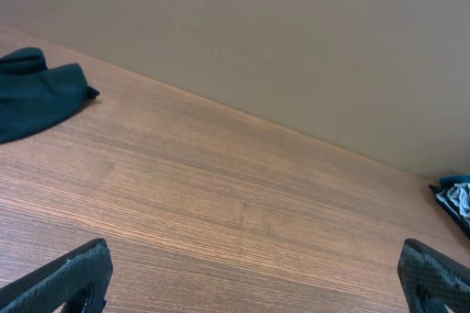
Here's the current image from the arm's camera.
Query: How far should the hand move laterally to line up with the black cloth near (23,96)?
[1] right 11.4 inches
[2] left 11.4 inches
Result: 2
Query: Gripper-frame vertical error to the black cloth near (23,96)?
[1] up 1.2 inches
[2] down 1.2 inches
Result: 2
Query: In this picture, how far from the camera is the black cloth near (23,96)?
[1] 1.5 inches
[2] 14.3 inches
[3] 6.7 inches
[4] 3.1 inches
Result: 2
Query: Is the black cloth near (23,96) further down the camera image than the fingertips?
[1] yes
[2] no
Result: 2
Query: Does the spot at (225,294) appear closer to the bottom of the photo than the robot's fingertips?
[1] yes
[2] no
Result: 1
